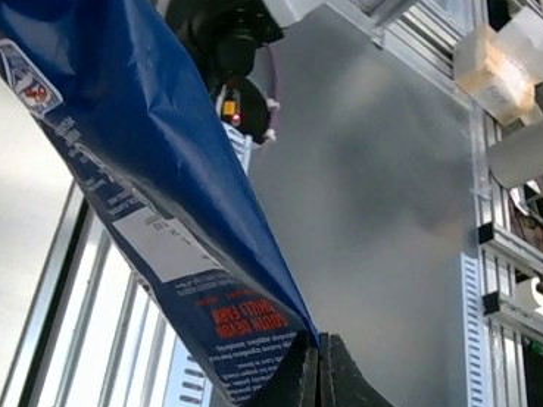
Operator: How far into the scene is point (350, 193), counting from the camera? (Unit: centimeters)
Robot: 67.0 cm.
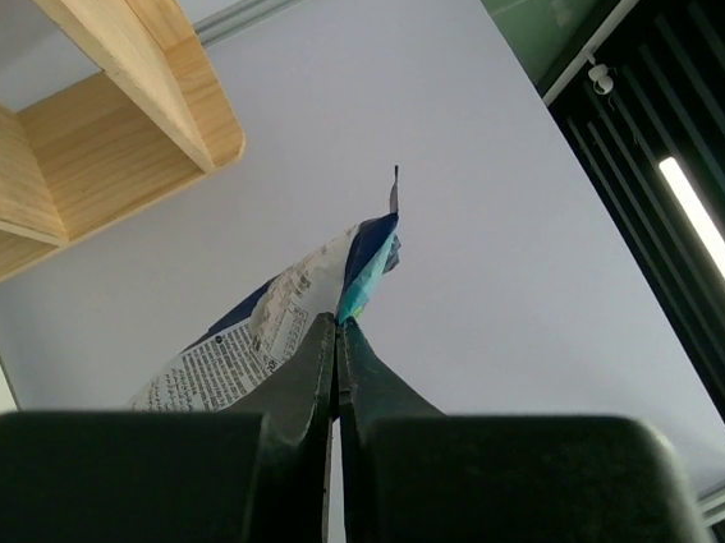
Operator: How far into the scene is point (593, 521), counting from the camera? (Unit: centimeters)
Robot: 3.1 cm.
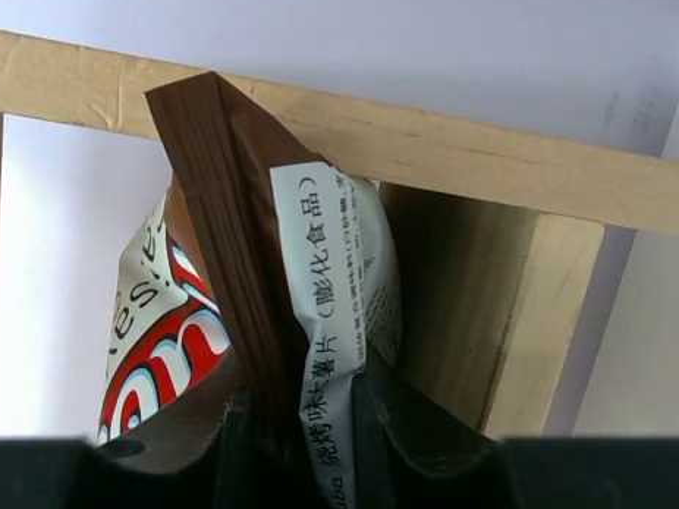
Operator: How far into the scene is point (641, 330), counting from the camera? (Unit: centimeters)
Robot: 41.0 cm.
